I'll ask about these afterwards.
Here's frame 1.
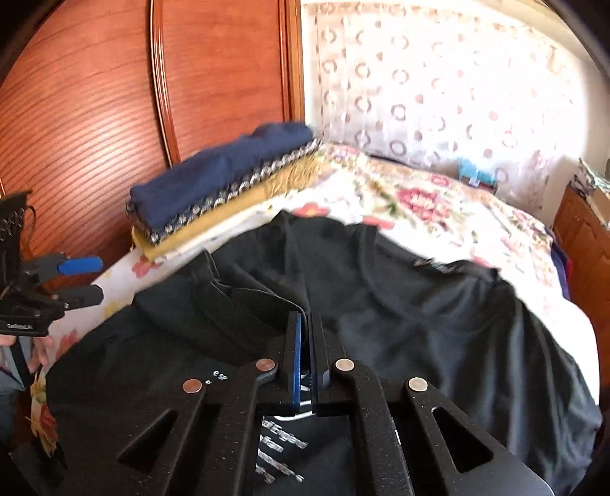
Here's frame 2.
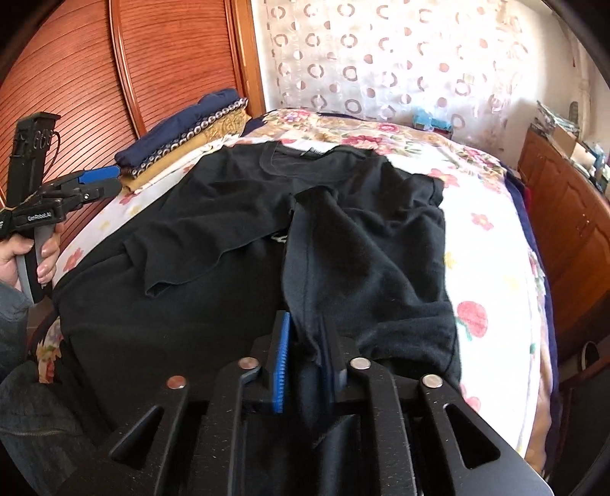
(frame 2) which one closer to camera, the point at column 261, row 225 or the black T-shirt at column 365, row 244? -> Weighing the point at column 261, row 225 against the black T-shirt at column 365, row 244 for camera distance, the nearer is the black T-shirt at column 365, row 244.
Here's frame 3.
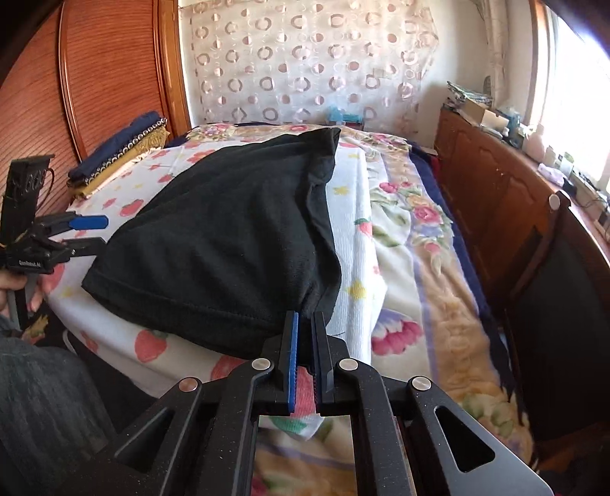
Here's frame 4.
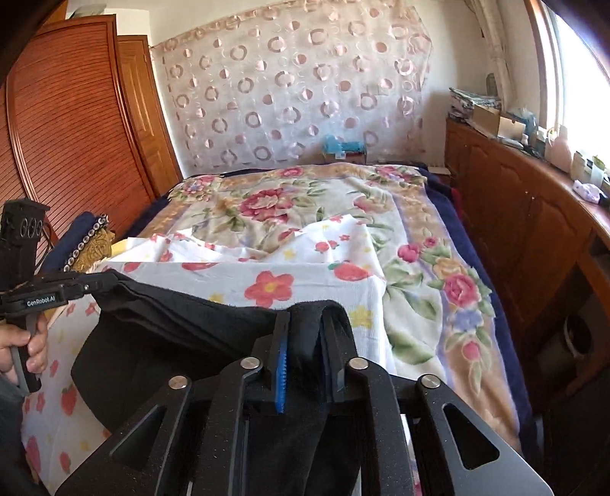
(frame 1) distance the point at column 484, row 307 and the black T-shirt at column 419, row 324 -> The segment joining the point at column 484, row 307 and the black T-shirt at column 419, row 324 has a length of 8.3 centimetres.
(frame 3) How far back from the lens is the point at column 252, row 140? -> Along the camera's viewing axis, the point at column 252, row 140 is 120.1 centimetres out.
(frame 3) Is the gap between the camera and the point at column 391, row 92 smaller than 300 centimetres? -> yep
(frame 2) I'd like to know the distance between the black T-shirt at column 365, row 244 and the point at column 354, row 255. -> In the real scene, the black T-shirt at column 365, row 244 and the point at column 354, row 255 are separated by 1.1 centimetres, point to point.
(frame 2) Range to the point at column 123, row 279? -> From where the picture was taken, the point at column 123, row 279 is about 18.1 centimetres away.
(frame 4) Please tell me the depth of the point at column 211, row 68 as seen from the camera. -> Measured from the camera, the point at column 211, row 68 is 131.0 centimetres away.
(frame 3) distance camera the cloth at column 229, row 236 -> Looking through the camera, the cloth at column 229, row 236 is about 19.2 centimetres away.
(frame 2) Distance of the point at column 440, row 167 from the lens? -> The picture puts the point at column 440, row 167 at a depth of 29.9 centimetres.
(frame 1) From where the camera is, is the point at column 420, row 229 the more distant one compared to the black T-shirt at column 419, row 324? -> yep
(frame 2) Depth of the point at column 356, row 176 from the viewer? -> Relative to the camera, the point at column 356, row 176 sits at a depth of 24.5 centimetres.
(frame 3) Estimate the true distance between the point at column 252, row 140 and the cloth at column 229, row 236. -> The distance from the point at column 252, row 140 to the cloth at column 229, row 236 is 122.5 centimetres.
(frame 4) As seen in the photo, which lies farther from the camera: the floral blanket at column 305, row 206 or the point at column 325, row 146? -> In terms of distance to the camera, between the floral blanket at column 305, row 206 and the point at column 325, row 146 the larger belongs to the point at column 325, row 146.
